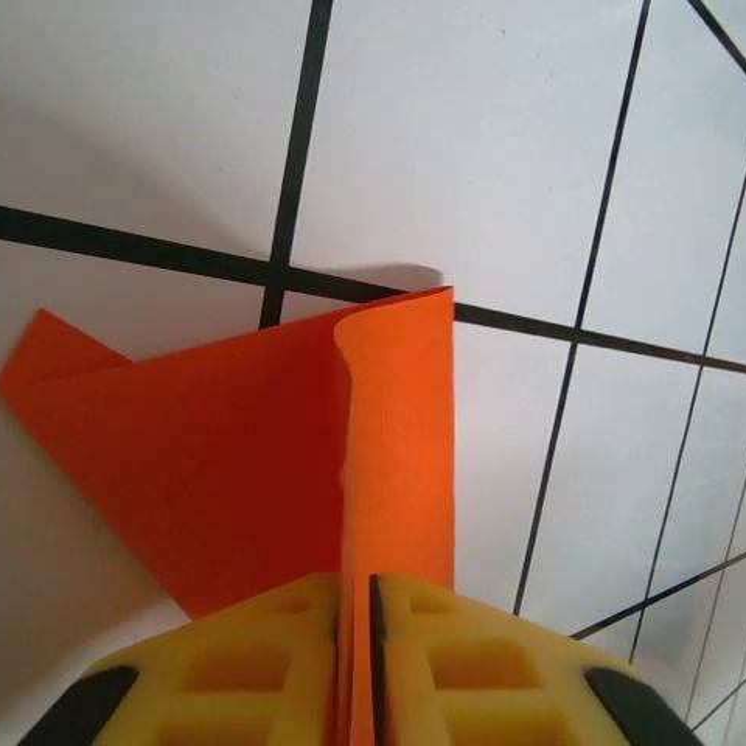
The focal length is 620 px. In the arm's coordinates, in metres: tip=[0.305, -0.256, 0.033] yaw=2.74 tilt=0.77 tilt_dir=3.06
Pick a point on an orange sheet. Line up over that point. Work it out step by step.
Orange sheet: at (212, 451)
Going straight down, the gripper lands at: (275, 545)
Offset right in the picture ≈ -0.011 m
Offset up in the picture ≈ 0.021 m
Picture right, in the arm's axes = (cos(yaw), sin(yaw)) = (cos(2.74), sin(2.74)) = (-0.920, 0.391)
Picture up, in the arm's axes = (-sin(yaw), cos(yaw)) = (-0.391, -0.920)
Move = offset right * picture right + offset up * picture up = -0.011 * (-0.920, 0.391) + 0.021 * (-0.391, -0.920) = (0.002, -0.024) m
Goal = tip + move = (0.305, -0.256) + (0.002, -0.024) = (0.307, -0.280) m
Distance to move = sqrt(0.002^2 + (-0.024)^2) = 0.024 m
Lined up already (within 0.02 m)? 0.024 >= 0.02, so no
